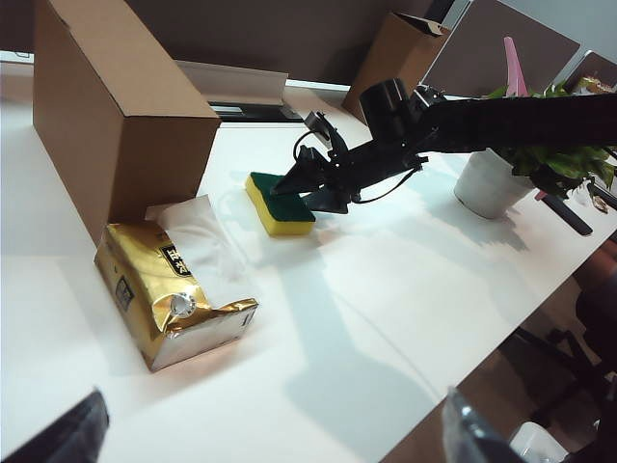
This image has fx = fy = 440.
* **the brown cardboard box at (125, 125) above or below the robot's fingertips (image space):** above
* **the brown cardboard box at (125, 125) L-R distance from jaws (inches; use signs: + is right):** -5.9
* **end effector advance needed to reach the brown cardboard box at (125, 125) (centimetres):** 29.2
